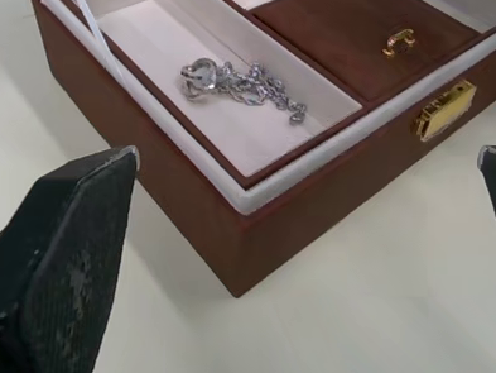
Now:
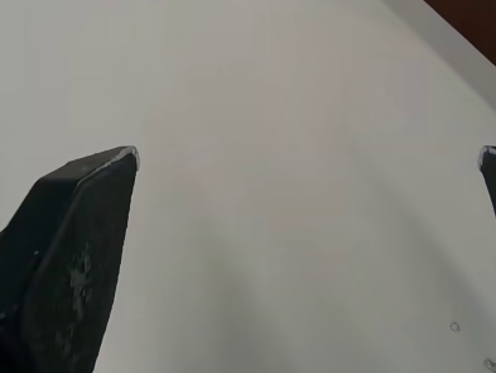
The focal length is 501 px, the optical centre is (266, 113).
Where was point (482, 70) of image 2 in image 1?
[140, 208]
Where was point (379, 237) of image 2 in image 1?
out of view
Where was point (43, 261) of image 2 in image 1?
on the gripper
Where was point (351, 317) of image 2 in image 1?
out of view
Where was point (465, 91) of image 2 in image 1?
hidden
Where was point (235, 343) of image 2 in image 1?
out of view
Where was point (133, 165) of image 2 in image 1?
on the gripper
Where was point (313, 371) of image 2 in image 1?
out of view
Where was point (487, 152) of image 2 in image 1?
on the gripper
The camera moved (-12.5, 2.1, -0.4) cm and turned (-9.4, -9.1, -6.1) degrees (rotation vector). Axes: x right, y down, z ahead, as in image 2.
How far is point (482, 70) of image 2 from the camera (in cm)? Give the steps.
Match in image 1: (140, 208)
Lens distortion: small
Without the rotation = (140, 208) rotated by (9.4, 9.1, 6.1) degrees = (219, 114)
Shift in x = 219 - 482 = -263 px
Pixels from centre = 219 - 266 = -47 px
Depth = (focal length × move right - pixels from centre × move ahead) / shift = (501 × (-12.5) - (-47) × (-0.4)) / (-263) = (-6262.5 - 18.8) / (-263) = -6281.3 / (-263) = 23.9 cm
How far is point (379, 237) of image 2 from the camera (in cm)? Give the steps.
Match in image 1: out of view, so can't triangulate
Depth ≈ 18.5 cm
